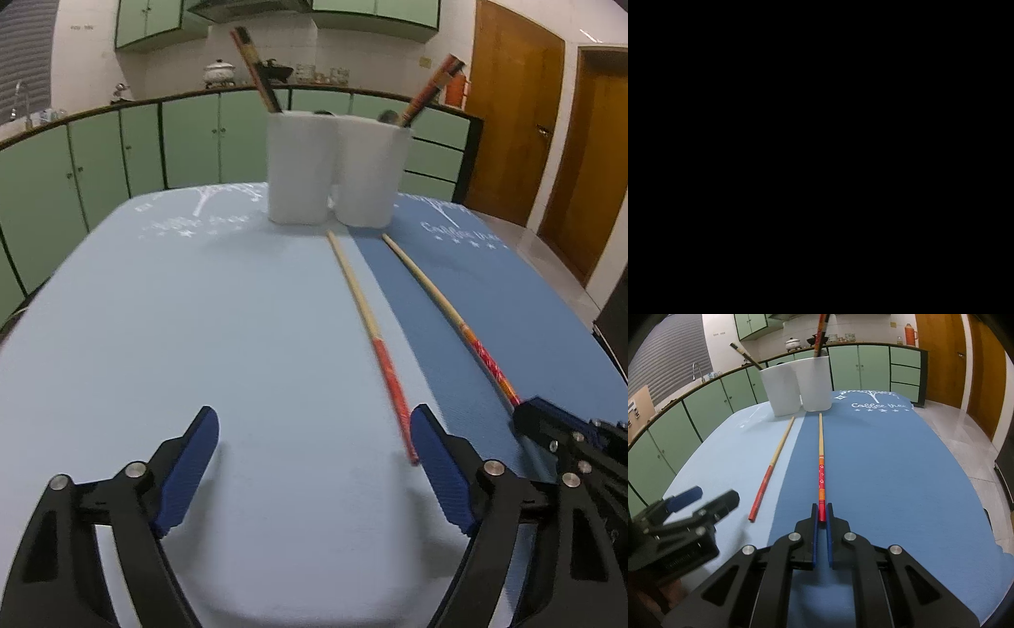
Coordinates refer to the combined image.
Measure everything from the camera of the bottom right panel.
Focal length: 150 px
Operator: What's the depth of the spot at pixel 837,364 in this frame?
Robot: 145 cm
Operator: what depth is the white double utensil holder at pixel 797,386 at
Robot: 28 cm
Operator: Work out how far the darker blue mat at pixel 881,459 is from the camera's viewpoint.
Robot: 18 cm
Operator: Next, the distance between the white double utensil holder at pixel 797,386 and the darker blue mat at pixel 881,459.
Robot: 24 cm
